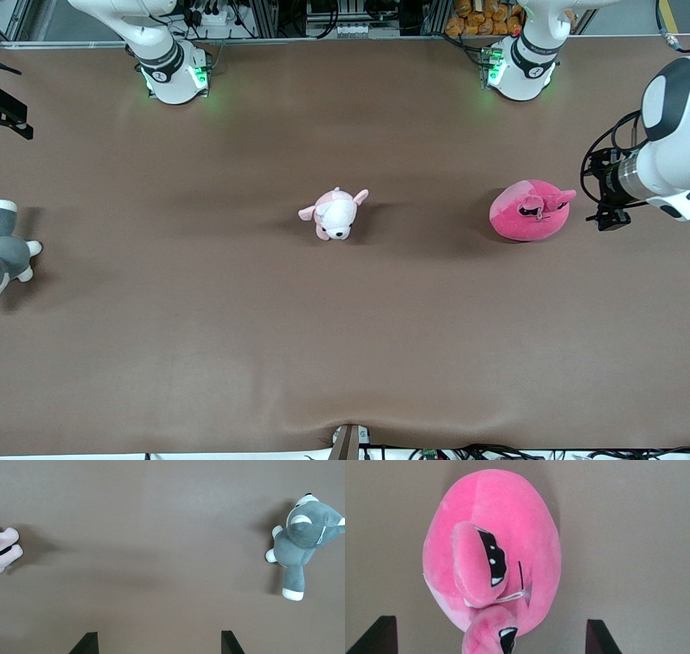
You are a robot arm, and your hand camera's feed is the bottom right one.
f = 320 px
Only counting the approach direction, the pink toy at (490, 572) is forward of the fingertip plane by 8cm.
